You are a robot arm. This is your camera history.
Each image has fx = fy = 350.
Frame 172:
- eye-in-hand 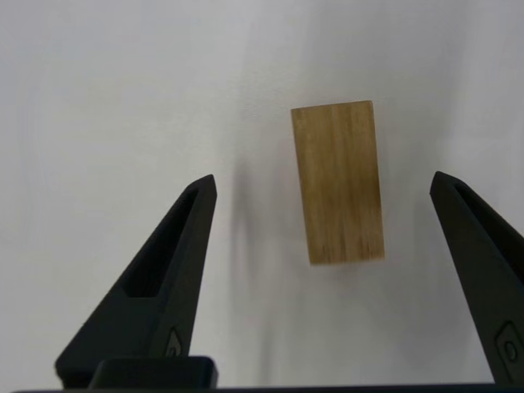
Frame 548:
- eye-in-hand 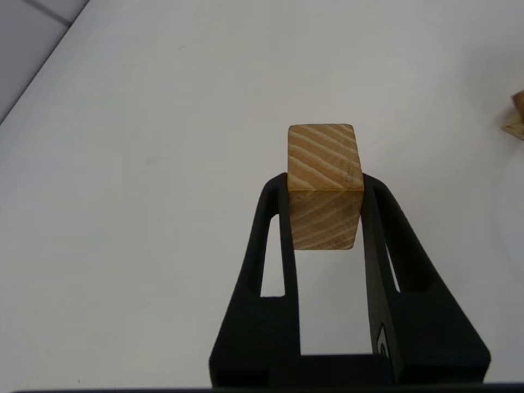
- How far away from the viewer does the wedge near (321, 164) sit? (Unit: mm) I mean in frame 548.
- 123 mm
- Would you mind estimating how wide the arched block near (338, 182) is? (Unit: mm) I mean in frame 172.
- 27 mm
